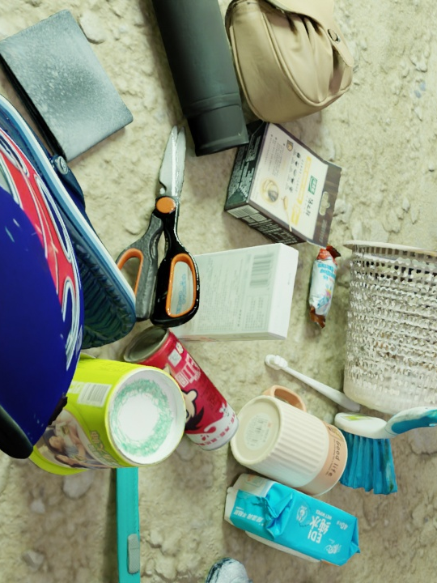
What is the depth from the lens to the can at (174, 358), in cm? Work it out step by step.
Edge pixels: (137, 334), (228, 442)
Physical size across the view ≈ 14.0 cm
Size in the image = √((228 - 137)² + (442 - 334)²) = 141 px
Focal length ≈ 740 px
Distance from the camera = focal length × physical size / size in the image = 740 × 14.0 / 141 = 73.5 cm
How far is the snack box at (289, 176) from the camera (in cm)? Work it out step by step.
Edge pixels: (295, 136), (270, 239)
Physical size across the view ≈ 12.2 cm
Size in the image = √((295 - 270)² + (239 - 136)²) = 106 px
Distance from the camera = focal length × physical size / size in the image = 740 × 12.2 / 106 = 85.2 cm
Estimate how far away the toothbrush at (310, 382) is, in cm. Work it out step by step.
Edge pixels: (265, 356), (360, 409)
Physical size across the view ≈ 13.2 cm
Size in the image = √((360 - 265)² + (409 - 356)²) = 109 px
Distance from the camera = focal length × physical size / size in the image = 740 × 13.2 / 109 = 89.6 cm
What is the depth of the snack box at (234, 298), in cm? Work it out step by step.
Edge pixels: (172, 328), (287, 328)
Physical size across the view ≈ 11.1 cm
Size in the image = 287 - 172 = 115 px
Distance from the camera = focal length × physical size / size in the image = 740 × 11.1 / 115 = 71.4 cm
